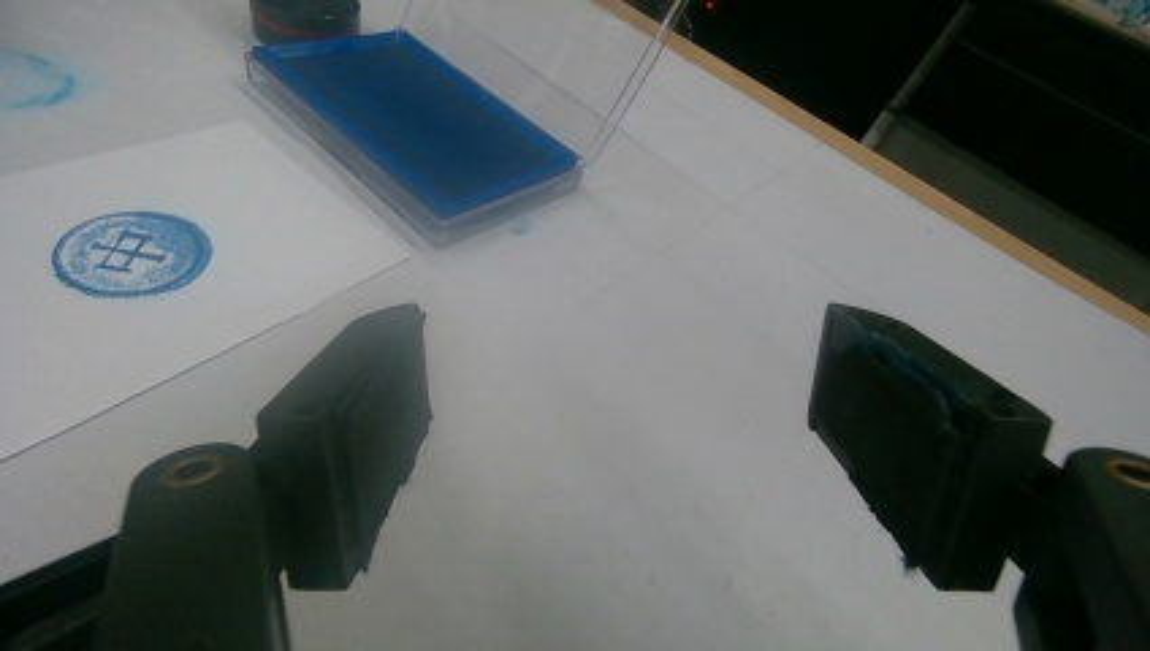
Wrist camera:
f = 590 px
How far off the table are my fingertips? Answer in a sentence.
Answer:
I'd estimate 7.5 cm.
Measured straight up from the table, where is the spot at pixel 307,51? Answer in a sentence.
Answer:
Its height is 1.5 cm.
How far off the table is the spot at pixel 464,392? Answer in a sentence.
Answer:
Its height is 0.0 cm.
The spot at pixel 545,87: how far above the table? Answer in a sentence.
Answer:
Its height is 1.9 cm.
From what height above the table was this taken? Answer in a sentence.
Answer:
It's 15.5 cm up.
